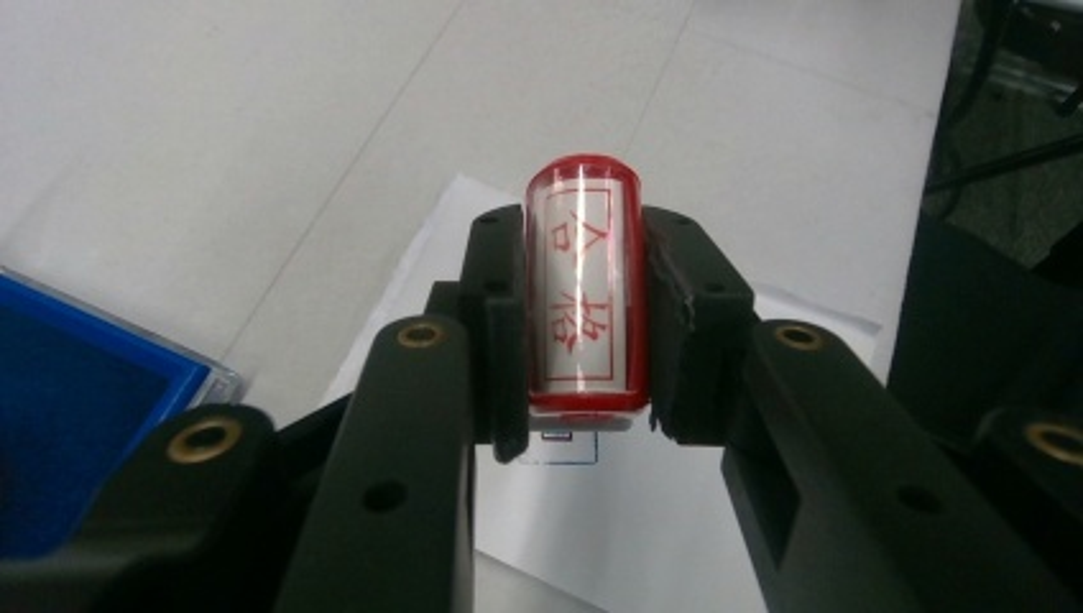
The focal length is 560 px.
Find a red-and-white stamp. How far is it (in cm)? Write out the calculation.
Position in the image: (586, 289)
Endpoints: (582, 154), (590, 412)
Apparent size = √((590 − 582)² + (412 − 154)²) = 258 px
Physical size ≈ 4.9 cm
Distance from the camera = focal length × physical size / apparent size = 560 × 4.9 / 258 = 10.6 cm
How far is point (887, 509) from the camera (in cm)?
5.2
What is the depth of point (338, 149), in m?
0.21
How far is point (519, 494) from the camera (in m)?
0.16
